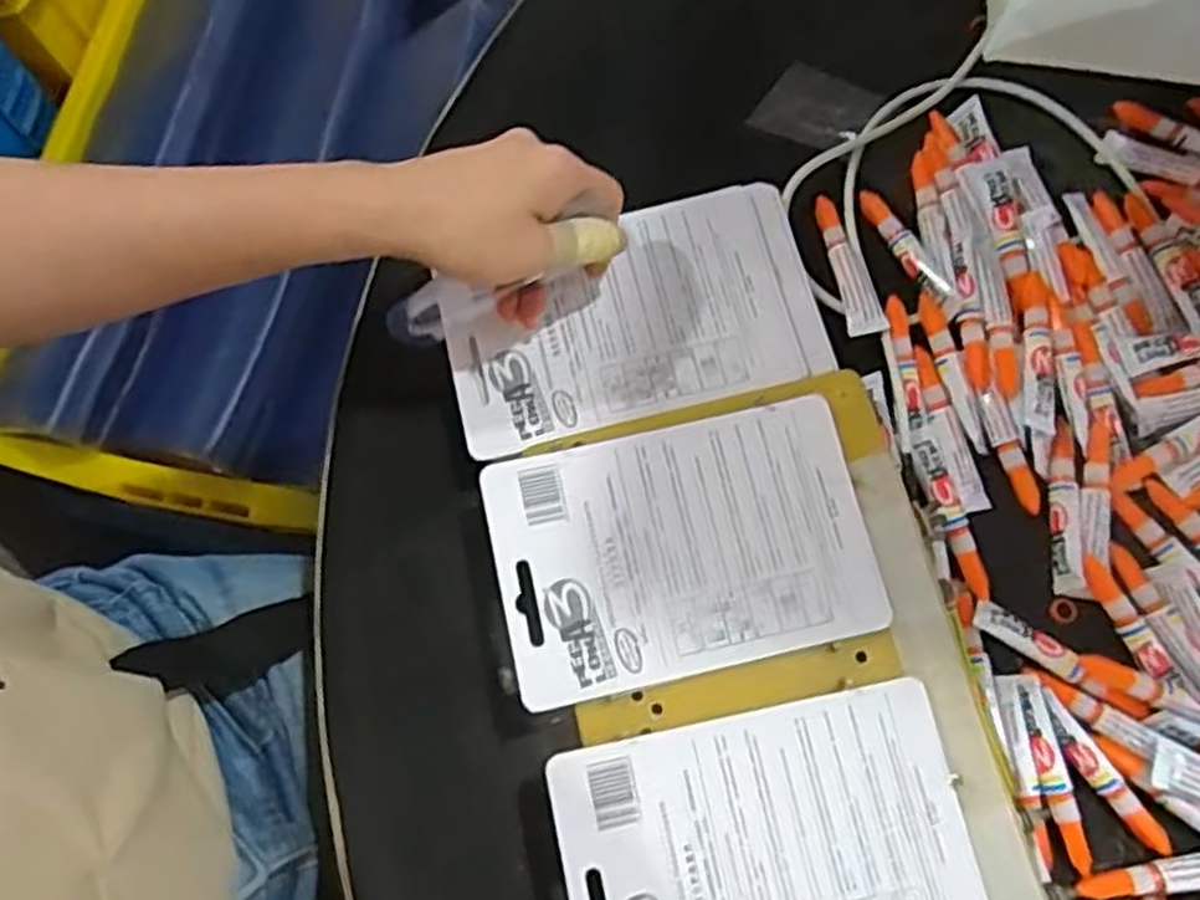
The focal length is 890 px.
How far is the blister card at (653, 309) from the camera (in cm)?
44.1
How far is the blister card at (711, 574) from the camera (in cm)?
40.2
